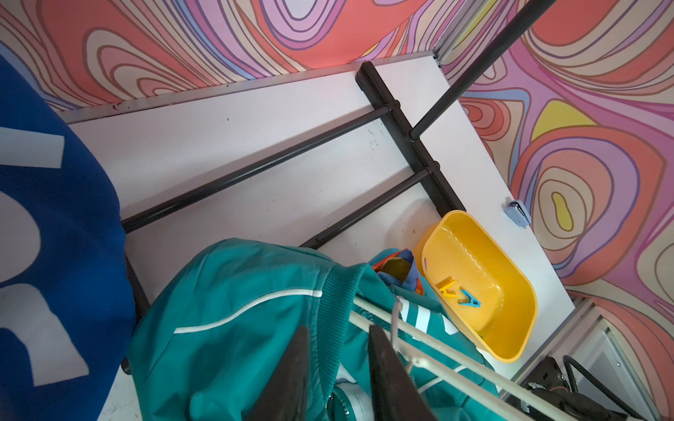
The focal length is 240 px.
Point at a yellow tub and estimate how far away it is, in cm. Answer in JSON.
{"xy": [464, 262], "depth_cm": 49.9}
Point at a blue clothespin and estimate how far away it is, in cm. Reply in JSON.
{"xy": [474, 303], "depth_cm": 47.8}
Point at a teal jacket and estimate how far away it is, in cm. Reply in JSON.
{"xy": [214, 332], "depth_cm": 18.9}
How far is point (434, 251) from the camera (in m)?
0.487
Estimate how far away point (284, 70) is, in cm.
52.4
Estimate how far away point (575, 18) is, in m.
0.456
